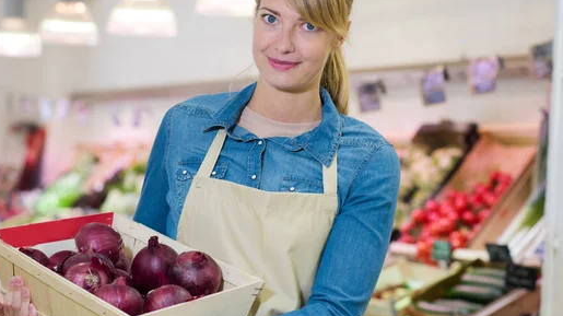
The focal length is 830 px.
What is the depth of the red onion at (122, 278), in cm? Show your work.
Endpoints: (112, 281), (132, 285)
True size ≈ 4.1 cm
Size in the image = √((132 − 112)² + (285 − 281)²) = 20 px
Distance = focal length × true size / size in the image = 830 × 4.1 / 20 = 170.1 cm
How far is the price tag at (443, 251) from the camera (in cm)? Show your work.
Endpoints: (446, 240), (446, 263)
True size ≈ 10.9 cm
Size in the image = 263 − 240 = 23 px
Distance = focal length × true size / size in the image = 830 × 10.9 / 23 = 393.3 cm
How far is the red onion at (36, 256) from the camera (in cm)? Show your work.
Endpoints: (20, 247), (49, 265)
True size ≈ 6.9 cm
Size in the image = √((49 − 20)² + (265 − 247)²) = 34 px
Distance = focal length × true size / size in the image = 830 × 6.9 / 34 = 168.4 cm
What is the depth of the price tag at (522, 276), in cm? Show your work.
Endpoints: (505, 276), (539, 276)
True size ≈ 15.0 cm
Size in the image = 539 − 505 = 34 px
Distance = focal length × true size / size in the image = 830 × 15.0 / 34 = 366.2 cm
